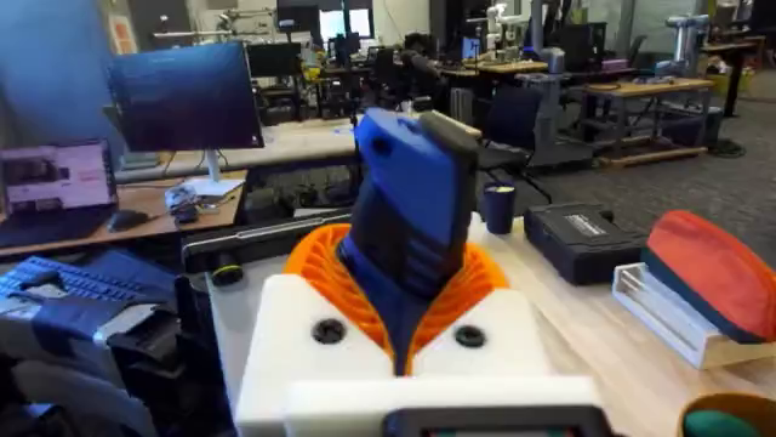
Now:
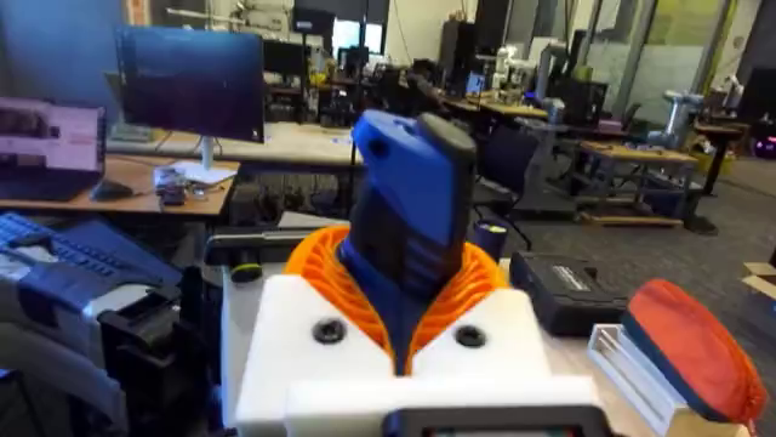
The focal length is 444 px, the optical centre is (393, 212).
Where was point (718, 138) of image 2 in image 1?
[732, 56]
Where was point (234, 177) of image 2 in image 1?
[244, 185]
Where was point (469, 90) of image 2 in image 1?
[465, 56]
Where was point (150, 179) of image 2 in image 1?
[163, 201]
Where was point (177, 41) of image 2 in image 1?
[161, 64]
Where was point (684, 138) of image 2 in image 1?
[695, 63]
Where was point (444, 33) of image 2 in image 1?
[431, 3]
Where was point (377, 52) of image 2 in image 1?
[368, 36]
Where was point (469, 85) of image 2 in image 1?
[464, 51]
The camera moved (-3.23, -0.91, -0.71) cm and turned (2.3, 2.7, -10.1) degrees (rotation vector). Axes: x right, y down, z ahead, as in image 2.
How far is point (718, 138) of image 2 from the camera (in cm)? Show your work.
In image 1: (732, 56)
Lens distortion: small
Without the rotation = (732, 56) rotated by (-2.3, -2.7, 10.1) degrees = (716, 138)
Parallax in x = 716 - 718 = -2 px, too small to triangulate
Depth ~ 556.2 cm
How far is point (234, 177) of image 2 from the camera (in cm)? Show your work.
In image 1: (244, 185)
Lens distortion: small
Without the rotation = (244, 185) rotated by (-2.3, -2.7, 10.1) degrees = (227, 175)
Parallax in x = 227 - 234 = -7 px, too small to triangulate
Depth ~ 174.5 cm
